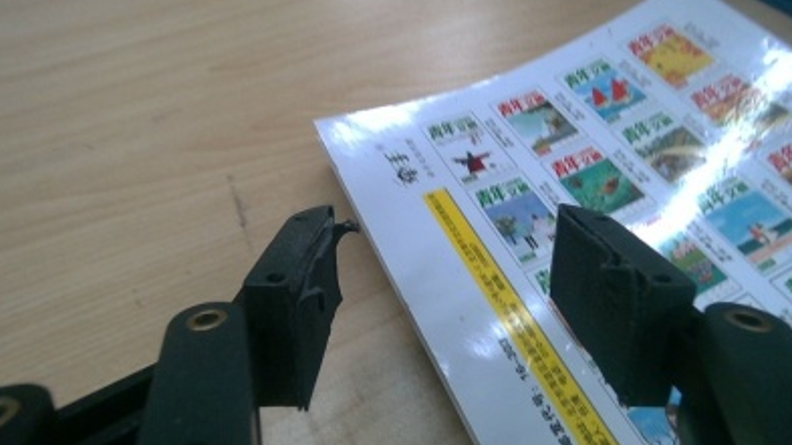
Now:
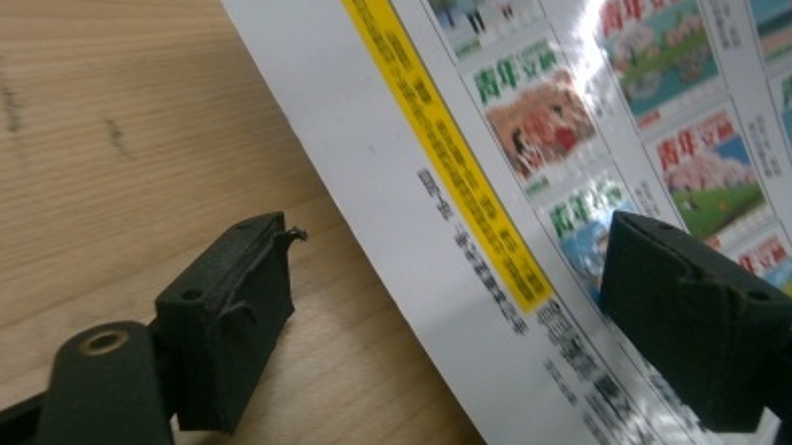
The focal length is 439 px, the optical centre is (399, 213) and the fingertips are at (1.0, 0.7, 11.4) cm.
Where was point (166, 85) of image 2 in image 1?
[329, 183]
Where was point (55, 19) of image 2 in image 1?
[259, 144]
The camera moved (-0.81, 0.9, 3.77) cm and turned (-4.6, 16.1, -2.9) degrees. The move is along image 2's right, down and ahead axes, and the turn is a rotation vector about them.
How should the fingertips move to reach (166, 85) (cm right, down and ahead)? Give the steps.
Same point in image 1: (329, 183)
Lens distortion: small
Without the rotation = (329, 183) rotated by (4.6, -16.1, 2.9) degrees = (194, 135)
Disparity in y = 135 - 85 = 50 px
Pixels from centre = 135 - 213 = -78 px
Depth = (focal length * move down - pixels from centre * move ahead) / disparity = (439 * 0.9 - (-78) * 3.77) / 50 = (395.1 - (-294.06)) / 50 = 689.16 / 50 = 13.8 cm
Right of the camera = (x - centre x) * depth / focal length = (166 - 399) * 13.8 / 439 = -7.3 cm
Down from the camera = (y - centre y) * depth / focal length = (85 - 213) * 13.8 / 439 = -4.0 cm
Offset = (right, down, depth) - fingertips = (-7.3, -4.0, 13.8) - (1.0, 0.7, 11.4) = (-8.3, -4.7, 2.4) cm
Is that point where the fingertips would close? no
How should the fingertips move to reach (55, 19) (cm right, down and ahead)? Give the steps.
Same point in image 1: (259, 144)
Lens distortion: small
Without the rotation = (259, 144) rotated by (4.6, -16.1, 2.9) degrees = (106, 82)
Disparity in y = 82 - 19 = 63 px
Pixels from centre = 82 - 213 = -131 px
Depth = (focal length * move down - pixels from centre * move ahead) / disparity = (439 * 0.9 - (-131) * 3.77) / 63 = (395.1 - (-493.87)) / 63 = 888.97 / 63 = 14.1 cm
Right of the camera ~ -11.2 cm
Down from the camera ~ -6.3 cm
Offset = (right, down, depth) - fingertips = (-11.2, -6.3, 14.1) - (1.0, 0.7, 11.4) = (-12.2, -7.0, 2.7) cm
Is that point where the fingertips would close? no
